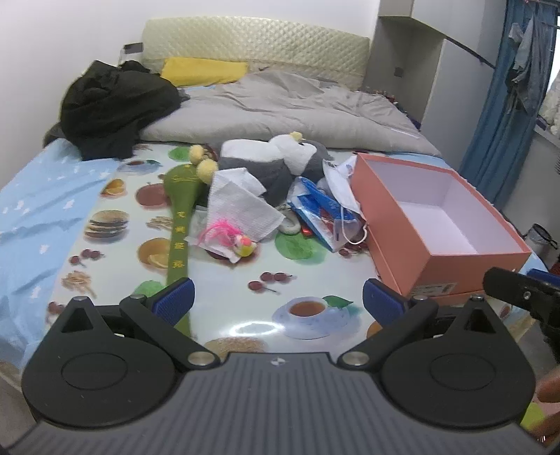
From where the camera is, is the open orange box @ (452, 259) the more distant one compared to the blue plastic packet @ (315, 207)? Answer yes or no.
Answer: no
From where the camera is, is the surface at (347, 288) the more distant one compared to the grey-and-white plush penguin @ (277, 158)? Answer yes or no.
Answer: no
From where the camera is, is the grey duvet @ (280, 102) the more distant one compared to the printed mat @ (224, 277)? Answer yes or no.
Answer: yes
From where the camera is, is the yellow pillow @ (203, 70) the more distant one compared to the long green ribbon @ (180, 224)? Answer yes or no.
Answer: yes
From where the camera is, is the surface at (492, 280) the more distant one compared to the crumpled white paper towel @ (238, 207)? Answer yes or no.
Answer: no
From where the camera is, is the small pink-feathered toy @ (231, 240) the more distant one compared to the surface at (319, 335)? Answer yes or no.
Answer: yes
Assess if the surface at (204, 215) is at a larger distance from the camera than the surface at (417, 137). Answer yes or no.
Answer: no
